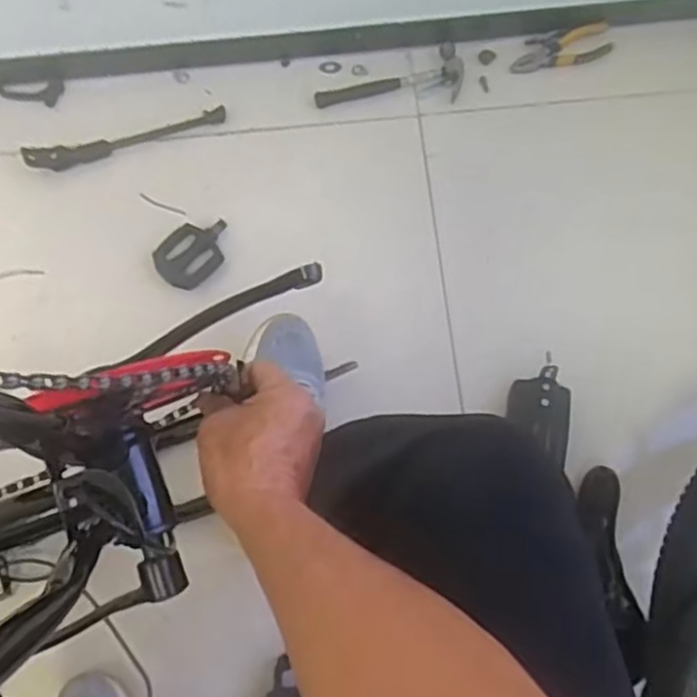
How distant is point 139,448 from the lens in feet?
1.473

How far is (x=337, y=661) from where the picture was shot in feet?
1.057

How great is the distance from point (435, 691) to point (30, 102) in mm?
1095

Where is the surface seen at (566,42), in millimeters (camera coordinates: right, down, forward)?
(324, -456, 1061)

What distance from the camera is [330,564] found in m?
0.365

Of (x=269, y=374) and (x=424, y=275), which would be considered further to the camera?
(x=424, y=275)

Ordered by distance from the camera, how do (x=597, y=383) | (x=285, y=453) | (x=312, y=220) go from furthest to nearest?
1. (x=312, y=220)
2. (x=597, y=383)
3. (x=285, y=453)

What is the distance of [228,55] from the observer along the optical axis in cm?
110.5

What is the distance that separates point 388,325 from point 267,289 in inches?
20.43

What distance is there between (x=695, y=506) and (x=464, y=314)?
0.392m

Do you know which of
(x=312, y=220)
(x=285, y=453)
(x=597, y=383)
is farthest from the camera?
(x=312, y=220)

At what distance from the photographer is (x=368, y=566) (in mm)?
366

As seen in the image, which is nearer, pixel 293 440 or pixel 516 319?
pixel 293 440

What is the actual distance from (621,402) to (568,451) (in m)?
0.095

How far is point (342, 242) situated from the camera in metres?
0.995

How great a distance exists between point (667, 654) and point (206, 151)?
0.870m

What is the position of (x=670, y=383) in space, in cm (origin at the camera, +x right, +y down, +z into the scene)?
(40.6, 4.4, 89.8)

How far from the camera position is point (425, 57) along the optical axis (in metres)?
1.084

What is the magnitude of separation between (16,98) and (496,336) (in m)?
0.814

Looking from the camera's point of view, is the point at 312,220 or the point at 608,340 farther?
the point at 312,220

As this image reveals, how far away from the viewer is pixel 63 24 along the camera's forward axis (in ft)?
3.356

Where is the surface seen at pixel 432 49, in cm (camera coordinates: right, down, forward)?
(12.8, -45.6, 108.5)

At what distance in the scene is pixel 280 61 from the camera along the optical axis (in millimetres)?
1102
